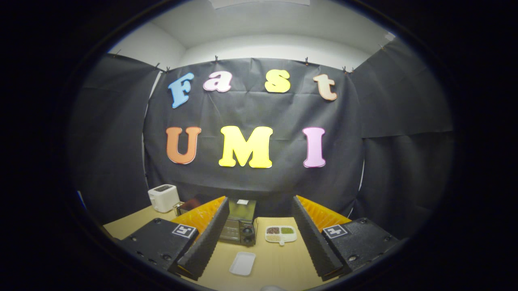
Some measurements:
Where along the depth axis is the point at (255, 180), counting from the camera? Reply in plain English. Seen from the camera, the point at (255, 180) lies at a depth of 80.5 cm.
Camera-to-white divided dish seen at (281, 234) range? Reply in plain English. Measured from the camera, the white divided dish seen at (281, 234) is 50.7 cm away.
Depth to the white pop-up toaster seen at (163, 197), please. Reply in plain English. The distance between the lens and the white pop-up toaster seen at (163, 197) is 54.8 cm.
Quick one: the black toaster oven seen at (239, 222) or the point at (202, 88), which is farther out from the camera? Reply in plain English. Comparing how far the point at (202, 88) and the black toaster oven seen at (239, 222) are from the camera, the farther is the point at (202, 88).
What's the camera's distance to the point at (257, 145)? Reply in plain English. The distance from the camera to the point at (257, 145) is 84.4 cm.
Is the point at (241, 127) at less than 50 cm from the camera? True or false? False
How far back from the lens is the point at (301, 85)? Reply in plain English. The range from the camera to the point at (301, 85) is 86.7 cm.
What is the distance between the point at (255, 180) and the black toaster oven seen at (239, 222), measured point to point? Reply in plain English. The direct distance between the point at (255, 180) and the black toaster oven seen at (239, 222) works out to 42.2 cm.
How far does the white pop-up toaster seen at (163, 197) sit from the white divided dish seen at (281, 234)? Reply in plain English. Straight-line distance, the white divided dish seen at (281, 234) to the white pop-up toaster seen at (163, 197): 70.1 cm.
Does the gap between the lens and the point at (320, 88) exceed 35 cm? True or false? True
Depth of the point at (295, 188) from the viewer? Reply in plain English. Judging by eye, the point at (295, 188) is 79.3 cm from the camera.
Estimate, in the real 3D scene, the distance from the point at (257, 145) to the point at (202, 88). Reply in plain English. In the real scene, the point at (257, 145) and the point at (202, 88) are separated by 70.0 cm, point to point.
